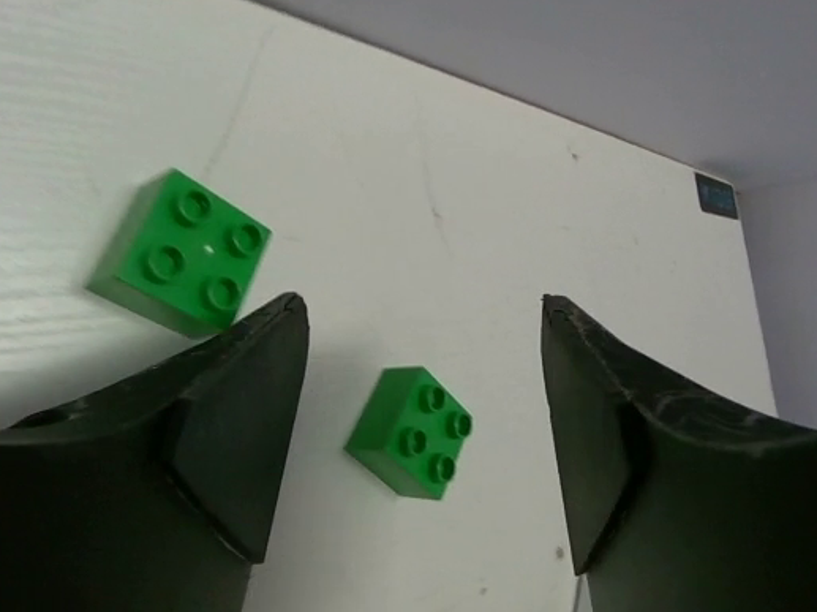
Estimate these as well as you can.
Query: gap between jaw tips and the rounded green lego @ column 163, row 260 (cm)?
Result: 6.3 cm
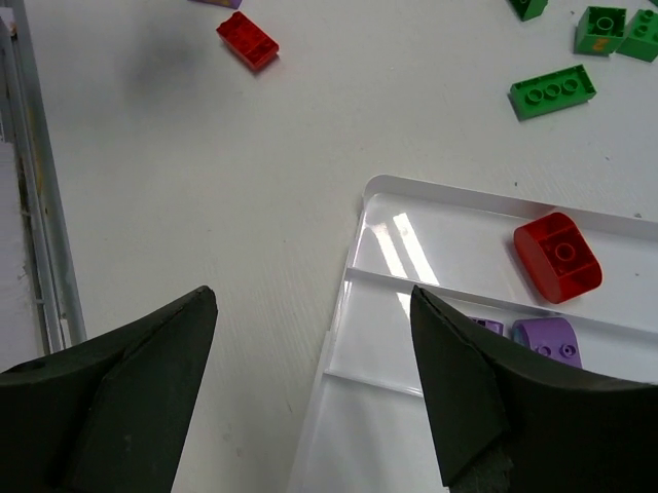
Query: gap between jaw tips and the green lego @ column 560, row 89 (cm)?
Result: 33.1 cm
